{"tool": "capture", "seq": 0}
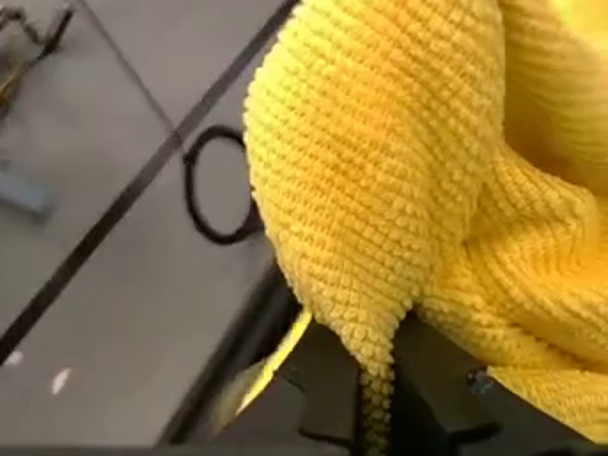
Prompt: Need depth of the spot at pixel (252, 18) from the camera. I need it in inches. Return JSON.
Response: {"answer_in": 81.8}

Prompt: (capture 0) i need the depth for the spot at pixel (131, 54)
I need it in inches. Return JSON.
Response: {"answer_in": 84.7}

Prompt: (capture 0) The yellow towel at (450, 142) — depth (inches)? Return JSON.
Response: {"answer_in": 3.4}

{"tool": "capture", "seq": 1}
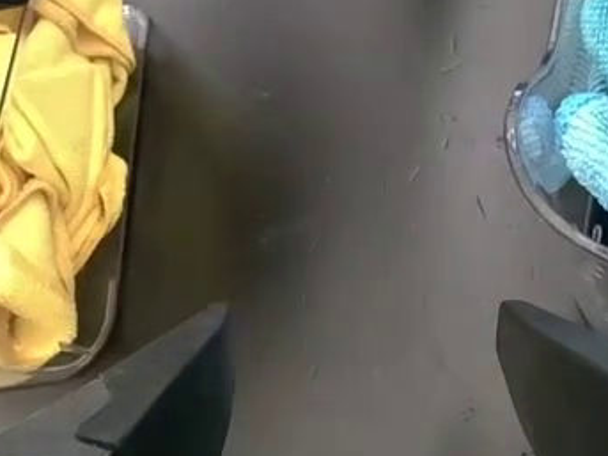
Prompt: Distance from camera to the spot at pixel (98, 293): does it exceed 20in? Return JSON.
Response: {"answer": false}

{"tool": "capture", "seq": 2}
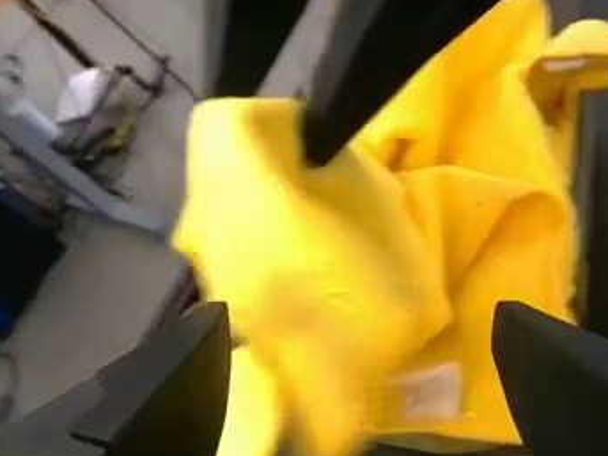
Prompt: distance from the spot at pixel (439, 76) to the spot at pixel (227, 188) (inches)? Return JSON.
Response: {"answer_in": 5.3}

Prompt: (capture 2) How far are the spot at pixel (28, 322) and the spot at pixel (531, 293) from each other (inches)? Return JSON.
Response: {"answer_in": 89.6}

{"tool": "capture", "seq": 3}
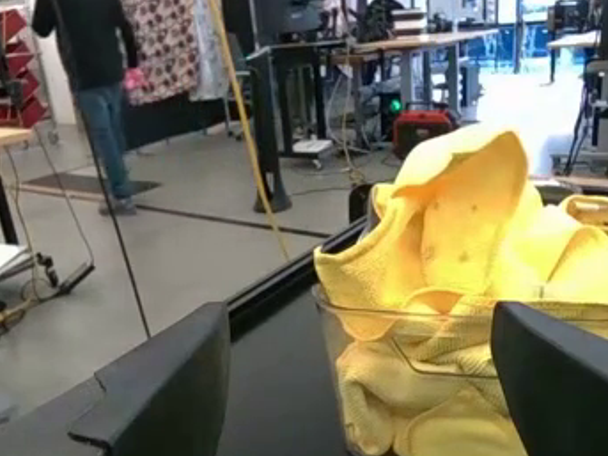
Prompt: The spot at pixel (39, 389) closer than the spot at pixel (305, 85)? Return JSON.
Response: {"answer": true}

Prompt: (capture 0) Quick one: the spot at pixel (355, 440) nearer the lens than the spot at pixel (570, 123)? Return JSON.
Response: {"answer": true}

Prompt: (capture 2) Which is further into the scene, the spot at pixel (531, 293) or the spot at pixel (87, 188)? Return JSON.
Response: {"answer": "spot at pixel (87, 188)"}

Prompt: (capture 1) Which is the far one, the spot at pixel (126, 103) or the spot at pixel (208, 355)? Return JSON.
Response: {"answer": "spot at pixel (126, 103)"}

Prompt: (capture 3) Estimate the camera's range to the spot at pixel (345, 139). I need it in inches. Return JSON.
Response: {"answer_in": 179.0}

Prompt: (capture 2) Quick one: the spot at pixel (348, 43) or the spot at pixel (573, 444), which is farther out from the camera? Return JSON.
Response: {"answer": "spot at pixel (348, 43)"}

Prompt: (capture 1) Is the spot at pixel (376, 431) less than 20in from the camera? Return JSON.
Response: {"answer": true}

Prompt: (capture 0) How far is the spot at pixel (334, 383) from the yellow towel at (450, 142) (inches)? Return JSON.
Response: {"answer_in": 1.6}

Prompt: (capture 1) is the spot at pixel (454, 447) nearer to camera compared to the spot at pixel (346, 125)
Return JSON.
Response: {"answer": true}

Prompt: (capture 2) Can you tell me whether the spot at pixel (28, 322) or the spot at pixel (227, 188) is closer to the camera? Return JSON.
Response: {"answer": "spot at pixel (227, 188)"}

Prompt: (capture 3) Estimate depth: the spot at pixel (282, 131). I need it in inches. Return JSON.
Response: {"answer_in": 175.7}

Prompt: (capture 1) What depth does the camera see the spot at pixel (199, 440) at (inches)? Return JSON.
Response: {"answer_in": 3.5}

